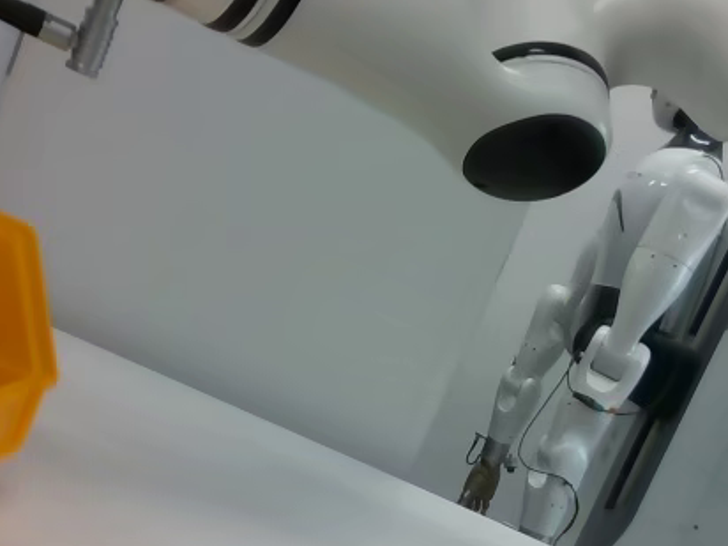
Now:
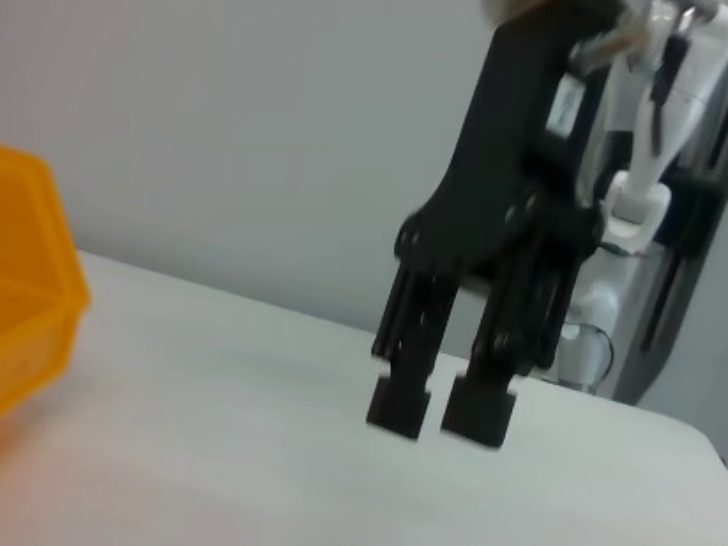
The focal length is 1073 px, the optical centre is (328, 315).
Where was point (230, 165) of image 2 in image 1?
[221, 264]
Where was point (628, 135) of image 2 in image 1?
[614, 291]
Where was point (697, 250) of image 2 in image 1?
[670, 414]
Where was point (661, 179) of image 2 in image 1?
[642, 339]
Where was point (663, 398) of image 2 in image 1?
out of view
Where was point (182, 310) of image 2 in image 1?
[151, 403]
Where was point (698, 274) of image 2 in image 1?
[670, 439]
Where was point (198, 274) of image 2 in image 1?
[173, 370]
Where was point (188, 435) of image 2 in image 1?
[138, 535]
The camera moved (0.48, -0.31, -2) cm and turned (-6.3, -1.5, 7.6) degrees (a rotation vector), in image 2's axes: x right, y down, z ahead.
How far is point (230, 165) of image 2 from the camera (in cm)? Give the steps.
Match in image 1: (221, 264)
Lens distortion: small
Without the rotation = (221, 264) rotated by (6.3, 1.5, -7.6) degrees = (235, 158)
Shift in y = 158 - 165 = -7 px, too small to triangulate
Depth ~ 84.6 cm
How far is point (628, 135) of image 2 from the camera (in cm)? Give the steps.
Match in image 1: (614, 291)
Lens distortion: small
Without the rotation = (614, 291) rotated by (6.3, 1.5, -7.6) degrees = (634, 132)
Shift in x = 634 - 628 = 6 px, too small to triangulate
Depth ~ 198.3 cm
